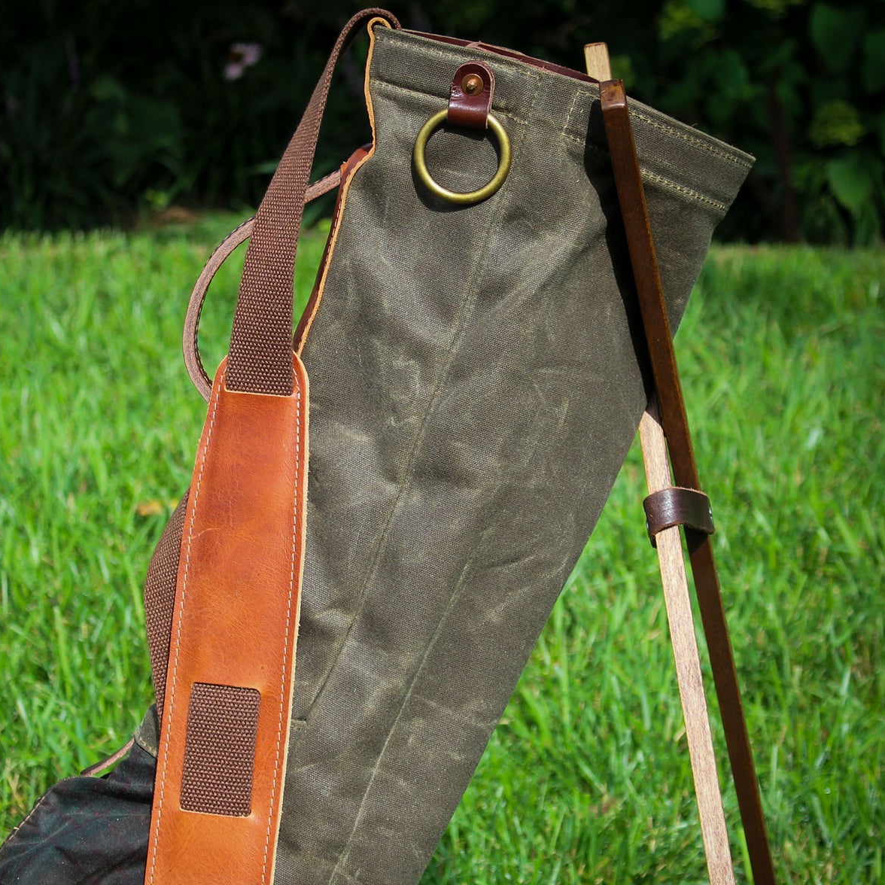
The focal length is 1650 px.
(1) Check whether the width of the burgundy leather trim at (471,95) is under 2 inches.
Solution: yes
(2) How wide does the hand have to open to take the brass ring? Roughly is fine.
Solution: approximately 2 inches
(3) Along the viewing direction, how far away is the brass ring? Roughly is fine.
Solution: approximately 39 inches
